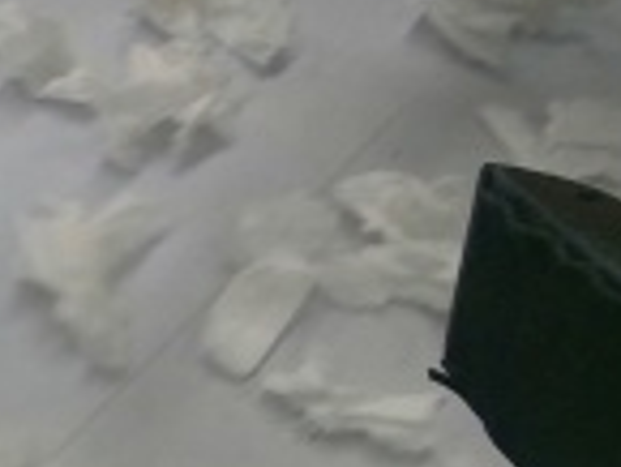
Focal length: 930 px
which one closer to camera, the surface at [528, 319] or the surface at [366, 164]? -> The surface at [528, 319].
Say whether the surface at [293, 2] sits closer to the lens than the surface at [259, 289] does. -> Nope.
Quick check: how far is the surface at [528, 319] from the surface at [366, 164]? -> 7.5 inches.
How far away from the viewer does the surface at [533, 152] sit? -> 11.7 inches.
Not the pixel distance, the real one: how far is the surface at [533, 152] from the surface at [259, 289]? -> 4.0 inches.
